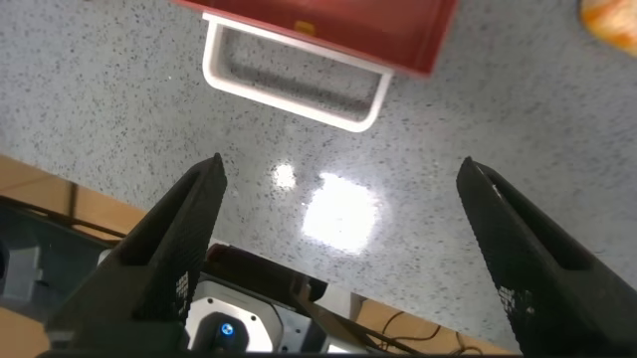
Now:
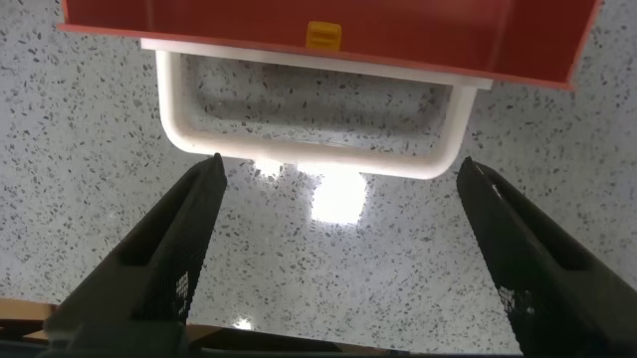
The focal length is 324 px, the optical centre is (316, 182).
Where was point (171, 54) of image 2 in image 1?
[218, 25]
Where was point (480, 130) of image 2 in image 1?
[407, 118]
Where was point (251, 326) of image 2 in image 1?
[228, 239]
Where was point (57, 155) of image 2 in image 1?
[131, 83]
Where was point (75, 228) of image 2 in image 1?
[127, 136]
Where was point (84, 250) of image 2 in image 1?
[128, 153]
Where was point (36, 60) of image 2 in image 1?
[137, 21]
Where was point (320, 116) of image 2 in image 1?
[303, 88]
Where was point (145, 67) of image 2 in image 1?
[200, 37]
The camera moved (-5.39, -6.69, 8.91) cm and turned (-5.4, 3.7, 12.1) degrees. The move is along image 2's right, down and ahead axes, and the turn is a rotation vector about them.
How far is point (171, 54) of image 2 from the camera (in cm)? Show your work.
Same point in image 1: (218, 25)
Lens distortion: small
With the camera's turn undone = (218, 25) rotated by (5.4, -3.7, -12.1) degrees = (152, 10)
Disparity in y = 10 - 54 = -44 px
Pixels from centre = 10 - 182 = -172 px
Depth = (focal length * move down - pixels from centre * move ahead) / disparity = (324 * (-6.69) - (-172) * 8.91) / (-44) = (-2167.56 - (-1532.52)) / (-44) = -635.04 / (-44) = 14.4 cm
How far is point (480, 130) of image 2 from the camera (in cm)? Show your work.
Same point in image 1: (407, 118)
Lens distortion: small
With the camera's turn undone = (407, 118) rotated by (5.4, -3.7, -12.1) degrees = (368, 71)
Disparity in x = 368 - 480 = -112 px
Pixels from centre = 368 - 316 = 52 px
Depth = (focal length * move right - pixels from centre * move ahead) / disparity = (324 * (-5.39) - 52 * 8.91) / (-112) = (-1746.36 - 463.32) / (-112) = -2209.68 / (-112) = 19.7 cm
